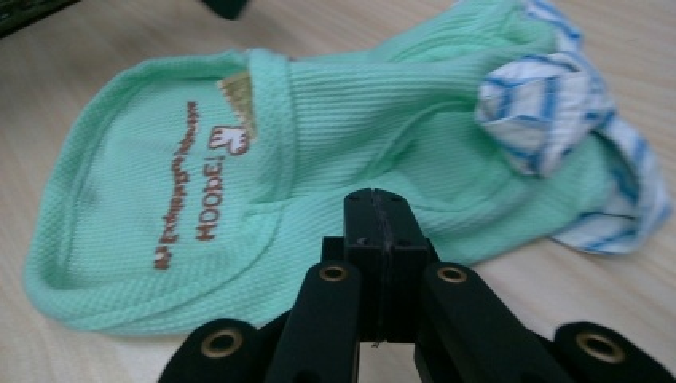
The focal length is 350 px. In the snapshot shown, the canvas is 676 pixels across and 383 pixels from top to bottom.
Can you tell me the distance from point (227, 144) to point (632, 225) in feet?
0.577

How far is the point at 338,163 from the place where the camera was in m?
0.138

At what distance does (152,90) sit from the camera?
20.6 cm

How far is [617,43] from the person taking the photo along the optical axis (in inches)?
7.11

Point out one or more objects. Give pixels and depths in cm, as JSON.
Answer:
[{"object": "garment", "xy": [335, 112], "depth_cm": 11.8}]

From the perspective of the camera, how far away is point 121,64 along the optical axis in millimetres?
224

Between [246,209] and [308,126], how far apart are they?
53 mm

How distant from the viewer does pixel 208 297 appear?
11.7 cm

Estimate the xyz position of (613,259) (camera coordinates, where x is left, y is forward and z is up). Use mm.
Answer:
(-103, 127, -25)

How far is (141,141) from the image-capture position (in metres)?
0.187

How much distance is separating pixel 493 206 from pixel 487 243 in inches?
0.51

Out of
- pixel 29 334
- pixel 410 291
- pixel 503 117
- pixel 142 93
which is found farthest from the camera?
pixel 142 93

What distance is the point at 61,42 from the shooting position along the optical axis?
247mm

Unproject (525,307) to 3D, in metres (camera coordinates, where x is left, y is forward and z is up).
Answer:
(-0.067, 0.123, -0.041)

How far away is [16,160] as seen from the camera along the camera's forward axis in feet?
0.626

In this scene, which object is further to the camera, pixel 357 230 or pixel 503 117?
pixel 503 117

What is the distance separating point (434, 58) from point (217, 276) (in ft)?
0.441

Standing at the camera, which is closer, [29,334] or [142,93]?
[29,334]
